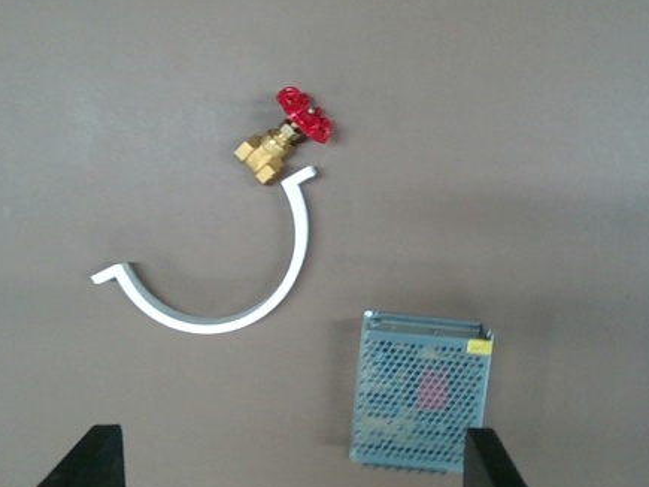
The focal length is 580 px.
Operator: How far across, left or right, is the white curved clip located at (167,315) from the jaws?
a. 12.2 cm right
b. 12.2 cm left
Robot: b
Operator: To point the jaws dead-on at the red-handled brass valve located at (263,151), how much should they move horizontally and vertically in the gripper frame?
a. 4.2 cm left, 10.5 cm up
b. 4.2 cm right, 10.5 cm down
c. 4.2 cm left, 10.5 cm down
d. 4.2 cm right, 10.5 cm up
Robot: a
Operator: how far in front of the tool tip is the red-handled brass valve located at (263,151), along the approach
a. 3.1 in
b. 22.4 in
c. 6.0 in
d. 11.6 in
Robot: d
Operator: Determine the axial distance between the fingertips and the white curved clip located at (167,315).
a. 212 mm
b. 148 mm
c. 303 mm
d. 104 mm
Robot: c
